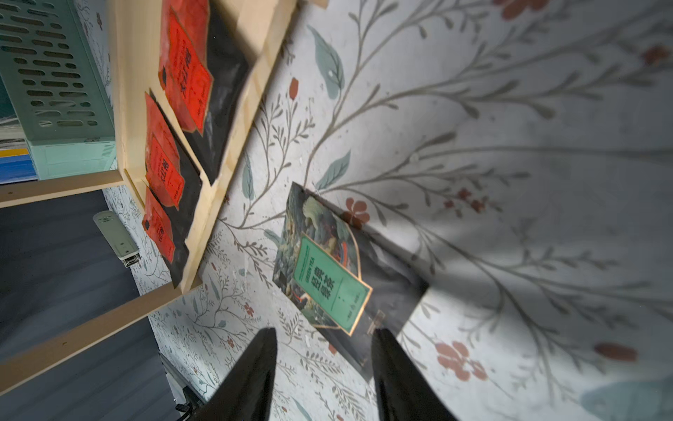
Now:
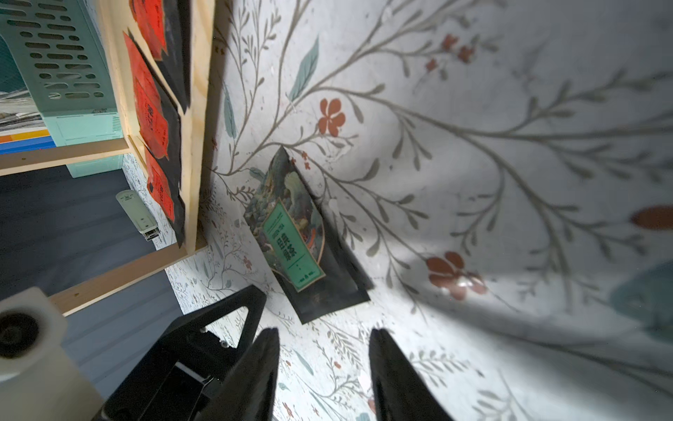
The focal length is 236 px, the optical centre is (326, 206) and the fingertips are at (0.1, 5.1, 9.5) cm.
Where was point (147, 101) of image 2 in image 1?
[162, 156]
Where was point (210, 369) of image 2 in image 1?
out of view
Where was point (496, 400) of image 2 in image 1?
out of view
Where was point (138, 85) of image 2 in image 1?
[155, 140]
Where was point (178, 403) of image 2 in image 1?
out of view
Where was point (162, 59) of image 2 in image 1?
[192, 133]
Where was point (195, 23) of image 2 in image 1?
[237, 122]
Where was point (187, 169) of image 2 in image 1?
[200, 225]
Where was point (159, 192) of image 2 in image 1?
[158, 232]
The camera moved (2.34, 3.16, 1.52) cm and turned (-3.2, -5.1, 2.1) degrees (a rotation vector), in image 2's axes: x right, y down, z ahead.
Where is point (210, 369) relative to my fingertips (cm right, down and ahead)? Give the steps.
Match in image 1: out of view, so can't triangulate
Depth by eye ≈ 17.5 cm
Right of the camera ≈ -8.6 cm
Down from the camera ≈ 11.3 cm
From the fingertips = (right, down, depth) − fingertips = (-8.6, 11.3, 17.5) − (0.1, 5.1, 9.5) = (-8.7, 6.2, 8.0) cm
Is that point where the fingertips would close? no
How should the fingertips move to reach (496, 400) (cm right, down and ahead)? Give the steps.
Match in image 1: out of view, so can't triangulate
Depth by eye ≈ 9.1 cm
Right of the camera ≈ 6.6 cm
Down from the camera ≈ 7.0 cm
From the fingertips = (right, down, depth) − fingertips = (6.6, 7.0, 9.1) − (0.1, 5.1, 9.5) = (6.5, 1.9, -0.4) cm
Is that point where the fingertips would close? no
